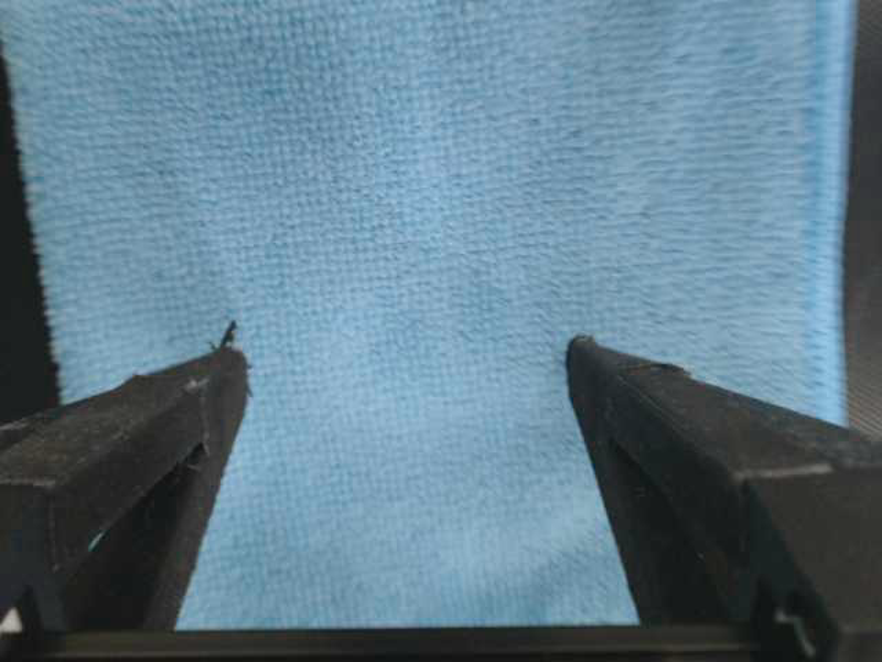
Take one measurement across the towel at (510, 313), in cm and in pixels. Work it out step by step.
Actual size ~ 15.9 cm
Endpoints: (47, 313), (837, 313)
Apparent size = 837 - 47 = 790 px
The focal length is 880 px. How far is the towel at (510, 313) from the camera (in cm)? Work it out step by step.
Depth = focal length * actual size / apparent size = 880 * 15.9 / 790 = 17.7 cm
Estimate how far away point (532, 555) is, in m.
0.187
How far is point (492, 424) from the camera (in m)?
0.181
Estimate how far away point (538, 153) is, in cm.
16.8
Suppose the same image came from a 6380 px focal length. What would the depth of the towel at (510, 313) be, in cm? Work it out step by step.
Depth = focal length * actual size / apparent size = 6380 * 15.9 / 790 = 128.4 cm
